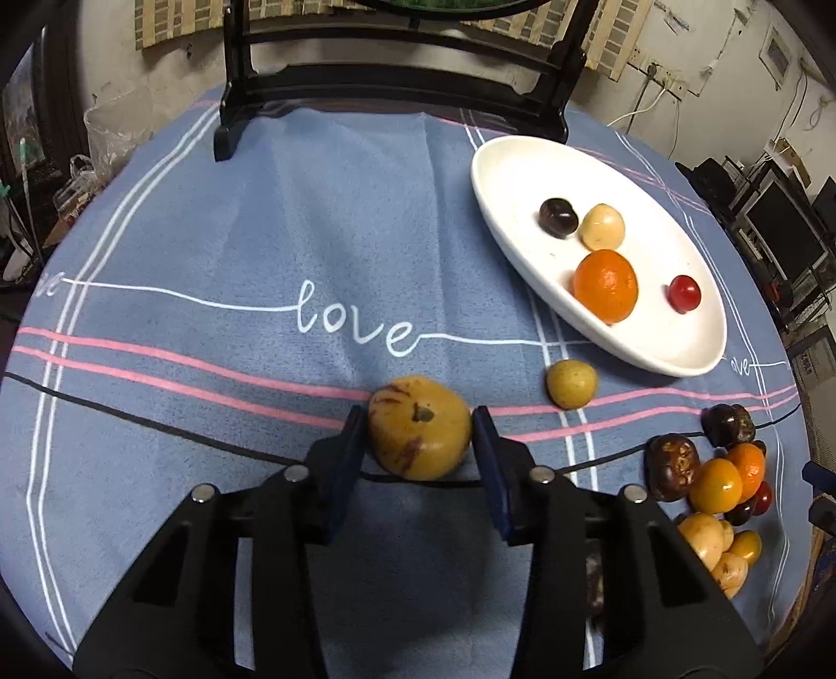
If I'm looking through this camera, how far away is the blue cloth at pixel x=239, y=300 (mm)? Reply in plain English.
In this image, the depth of the blue cloth at pixel x=239, y=300 is roughly 146 mm.
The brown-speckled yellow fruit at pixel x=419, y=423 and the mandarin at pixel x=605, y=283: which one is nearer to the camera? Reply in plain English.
Looking at the brown-speckled yellow fruit at pixel x=419, y=423 and the mandarin at pixel x=605, y=283, the camera sits closer to the brown-speckled yellow fruit.
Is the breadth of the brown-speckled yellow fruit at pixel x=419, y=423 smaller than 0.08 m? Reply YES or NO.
YES
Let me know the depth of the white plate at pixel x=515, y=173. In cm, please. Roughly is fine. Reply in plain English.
Looking through the camera, the white plate at pixel x=515, y=173 is about 24 cm away.
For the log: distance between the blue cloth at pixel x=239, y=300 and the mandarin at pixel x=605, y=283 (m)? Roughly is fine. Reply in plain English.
Between the blue cloth at pixel x=239, y=300 and the mandarin at pixel x=605, y=283, the distance is 0.20 m.
